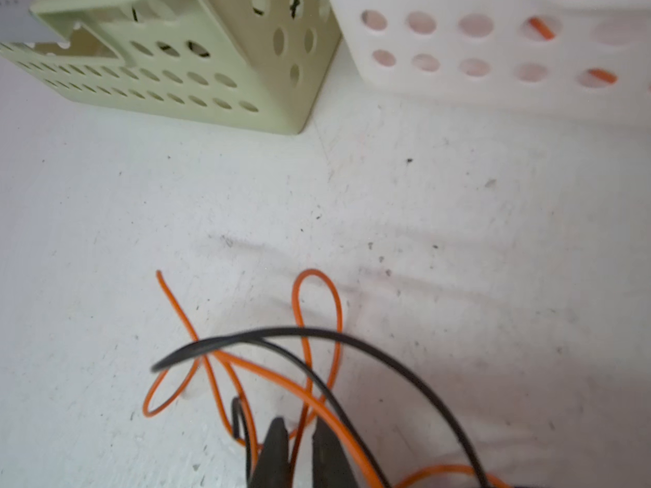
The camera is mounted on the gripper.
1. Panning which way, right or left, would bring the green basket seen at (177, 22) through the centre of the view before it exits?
left
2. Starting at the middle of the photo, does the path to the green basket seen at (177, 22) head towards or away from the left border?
towards
